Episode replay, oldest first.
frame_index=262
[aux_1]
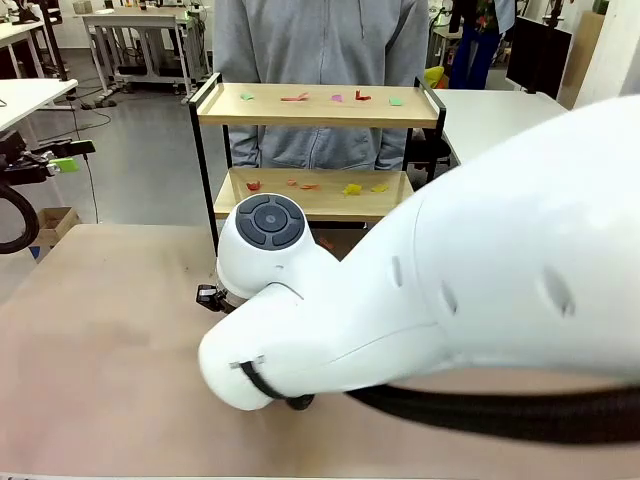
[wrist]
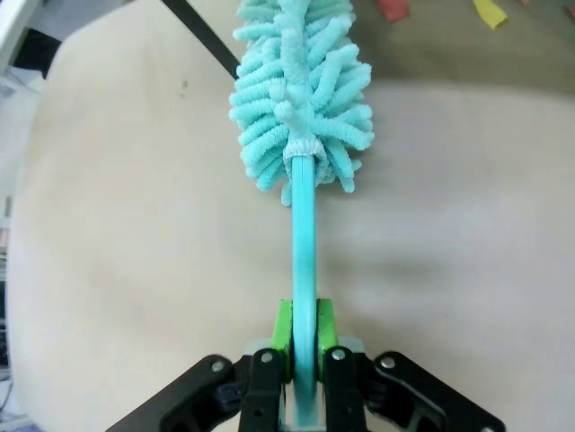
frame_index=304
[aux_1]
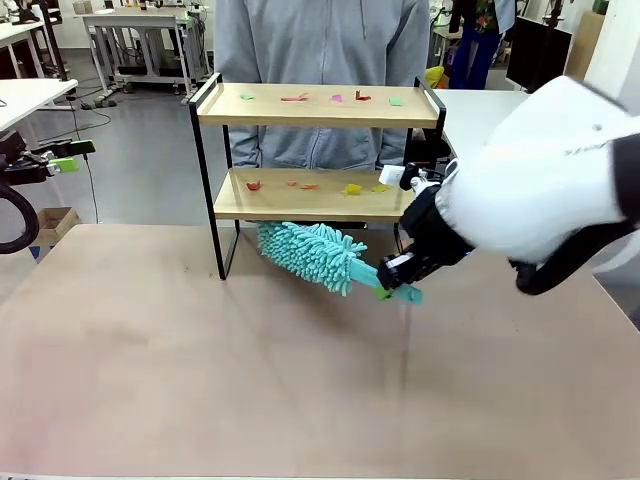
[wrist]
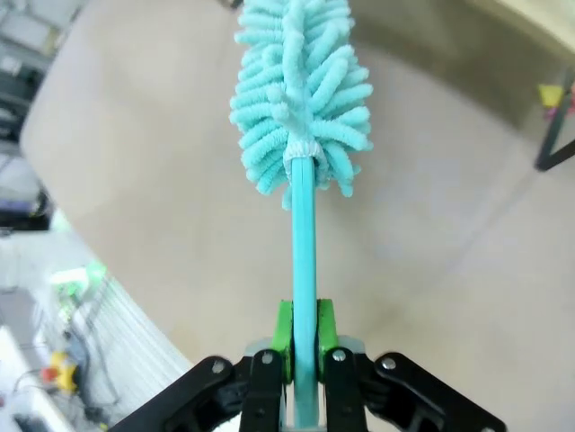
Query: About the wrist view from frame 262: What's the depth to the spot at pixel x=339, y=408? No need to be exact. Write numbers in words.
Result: Seventy-nine millimetres
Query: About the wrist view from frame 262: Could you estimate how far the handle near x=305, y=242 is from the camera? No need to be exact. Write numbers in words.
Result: One hundred twenty-eight millimetres
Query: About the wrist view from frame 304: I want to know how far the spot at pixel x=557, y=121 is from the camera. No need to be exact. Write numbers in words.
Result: Two hundred twenty-five millimetres
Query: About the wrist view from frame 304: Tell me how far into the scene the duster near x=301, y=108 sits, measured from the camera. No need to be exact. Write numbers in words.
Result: One hundred thirty millimetres
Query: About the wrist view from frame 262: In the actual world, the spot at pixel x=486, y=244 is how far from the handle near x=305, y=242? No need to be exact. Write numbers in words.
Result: One hundred twenty-eight millimetres
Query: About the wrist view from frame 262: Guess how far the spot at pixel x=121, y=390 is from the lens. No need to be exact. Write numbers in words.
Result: Two hundred forty-eight millimetres
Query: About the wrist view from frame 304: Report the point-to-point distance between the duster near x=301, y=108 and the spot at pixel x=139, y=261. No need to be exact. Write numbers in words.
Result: Three hundred twenty-nine millimetres
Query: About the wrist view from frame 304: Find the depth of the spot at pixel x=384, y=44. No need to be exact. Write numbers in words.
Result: Two hundred ninety millimetres
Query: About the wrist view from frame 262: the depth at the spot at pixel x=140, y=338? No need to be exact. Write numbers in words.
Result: Two hundred forty-six millimetres
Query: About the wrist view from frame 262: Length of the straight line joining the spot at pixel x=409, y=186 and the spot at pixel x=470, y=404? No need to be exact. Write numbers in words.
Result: One hundred forty-eight millimetres
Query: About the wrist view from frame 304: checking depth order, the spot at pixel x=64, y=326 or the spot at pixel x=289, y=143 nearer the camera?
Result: The spot at pixel x=289, y=143
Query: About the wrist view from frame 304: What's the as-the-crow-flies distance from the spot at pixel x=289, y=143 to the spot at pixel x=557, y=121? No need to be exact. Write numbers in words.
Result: Two hundred eighty-eight millimetres
